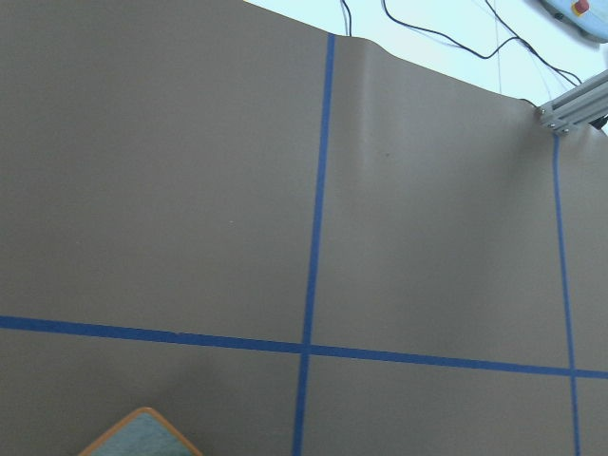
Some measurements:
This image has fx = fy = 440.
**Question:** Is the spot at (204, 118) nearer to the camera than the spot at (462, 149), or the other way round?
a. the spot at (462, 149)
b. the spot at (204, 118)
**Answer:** b

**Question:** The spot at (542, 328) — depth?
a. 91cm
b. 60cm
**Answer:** b

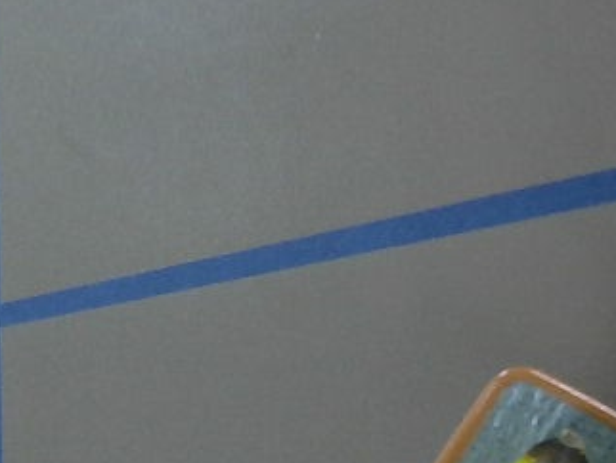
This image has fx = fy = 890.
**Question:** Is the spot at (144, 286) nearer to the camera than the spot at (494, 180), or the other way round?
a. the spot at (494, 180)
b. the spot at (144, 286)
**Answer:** a

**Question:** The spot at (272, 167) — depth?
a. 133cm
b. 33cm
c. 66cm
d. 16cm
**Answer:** b

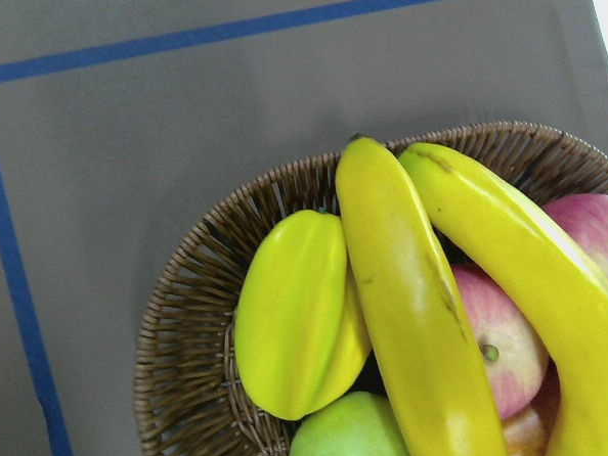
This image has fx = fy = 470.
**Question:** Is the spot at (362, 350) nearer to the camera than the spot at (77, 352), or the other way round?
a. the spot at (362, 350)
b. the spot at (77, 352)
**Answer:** a

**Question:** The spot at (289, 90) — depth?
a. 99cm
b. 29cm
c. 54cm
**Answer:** b

